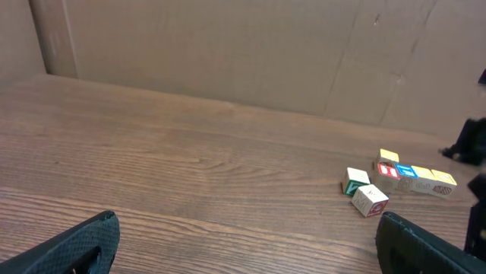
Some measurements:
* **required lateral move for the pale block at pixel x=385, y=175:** right
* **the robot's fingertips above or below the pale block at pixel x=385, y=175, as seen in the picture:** below
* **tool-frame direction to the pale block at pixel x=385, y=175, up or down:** down
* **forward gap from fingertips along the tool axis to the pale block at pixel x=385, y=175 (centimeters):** 24.8
